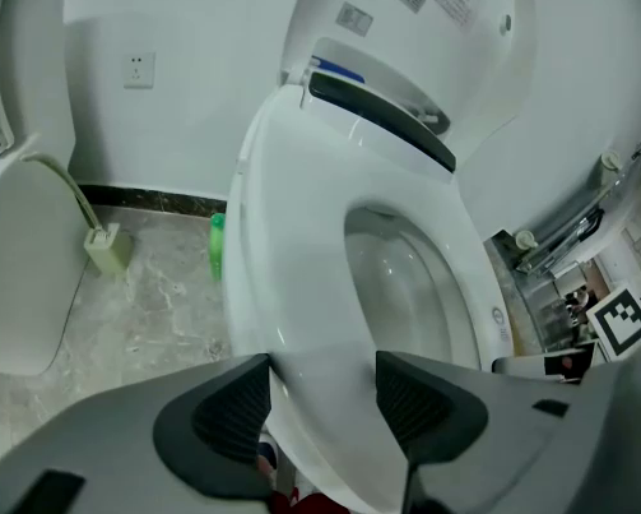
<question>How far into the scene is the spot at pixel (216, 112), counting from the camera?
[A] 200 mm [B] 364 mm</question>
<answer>[B]</answer>
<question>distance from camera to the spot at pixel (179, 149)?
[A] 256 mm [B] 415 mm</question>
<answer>[B]</answer>
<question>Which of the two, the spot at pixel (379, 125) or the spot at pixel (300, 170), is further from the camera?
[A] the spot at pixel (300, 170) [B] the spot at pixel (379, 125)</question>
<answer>[B]</answer>
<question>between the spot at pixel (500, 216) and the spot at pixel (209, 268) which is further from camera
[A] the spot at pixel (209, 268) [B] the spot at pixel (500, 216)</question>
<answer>[B]</answer>
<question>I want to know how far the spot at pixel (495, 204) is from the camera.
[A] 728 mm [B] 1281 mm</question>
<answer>[A]</answer>
